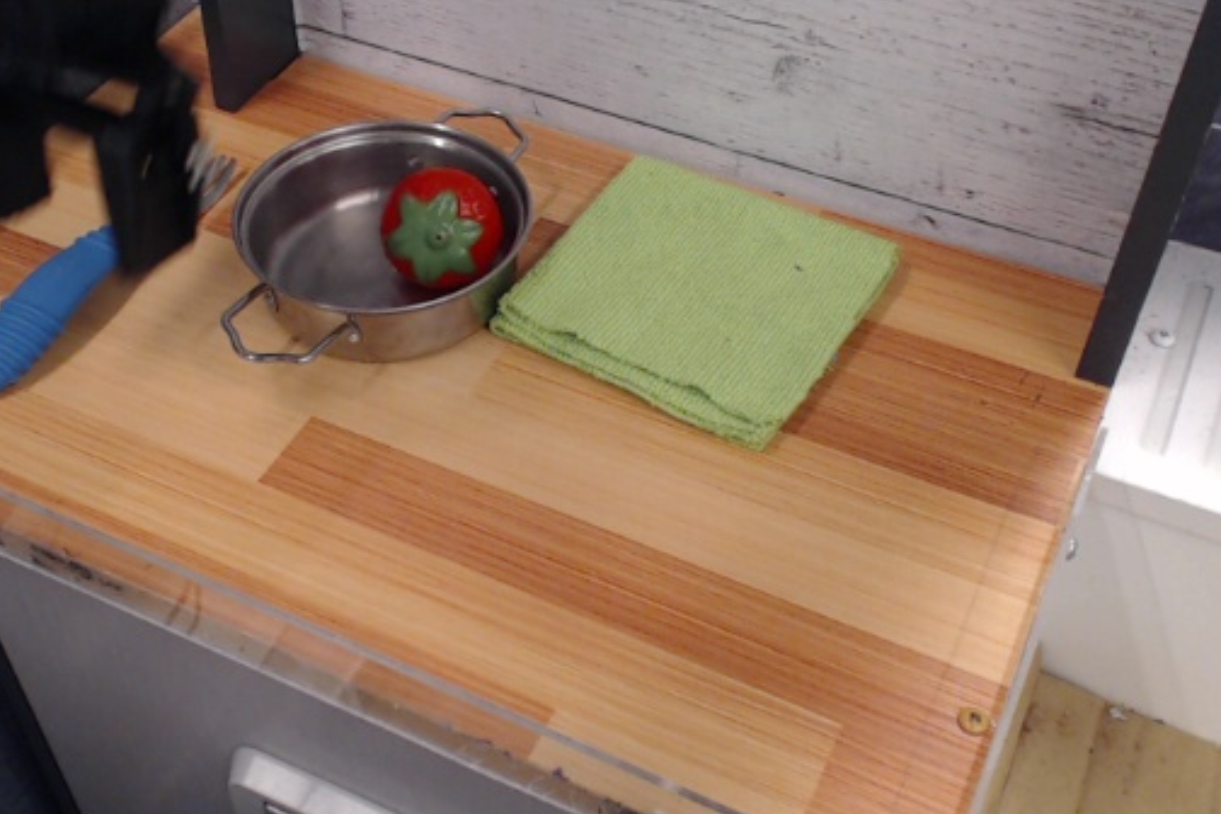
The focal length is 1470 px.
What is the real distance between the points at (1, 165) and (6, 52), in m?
0.057
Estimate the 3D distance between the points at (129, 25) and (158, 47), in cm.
1.7
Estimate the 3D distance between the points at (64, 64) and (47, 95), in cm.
2.6
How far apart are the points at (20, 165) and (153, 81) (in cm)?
8.8
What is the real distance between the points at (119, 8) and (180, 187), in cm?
5.2
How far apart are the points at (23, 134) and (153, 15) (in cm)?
6.4
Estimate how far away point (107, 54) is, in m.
0.392
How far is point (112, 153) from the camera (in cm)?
39.1
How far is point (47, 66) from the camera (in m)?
0.391
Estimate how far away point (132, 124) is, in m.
0.391
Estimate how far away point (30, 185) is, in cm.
45.2
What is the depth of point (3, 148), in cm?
43.8
